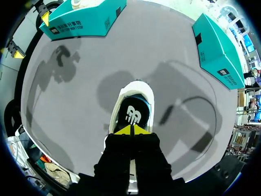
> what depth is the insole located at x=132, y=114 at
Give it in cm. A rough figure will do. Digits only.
16
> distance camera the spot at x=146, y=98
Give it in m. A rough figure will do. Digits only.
0.14
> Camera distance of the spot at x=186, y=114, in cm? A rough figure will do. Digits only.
25
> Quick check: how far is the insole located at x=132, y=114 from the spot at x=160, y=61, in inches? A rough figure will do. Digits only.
8
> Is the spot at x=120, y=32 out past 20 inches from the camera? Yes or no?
No
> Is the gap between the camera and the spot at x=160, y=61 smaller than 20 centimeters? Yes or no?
No
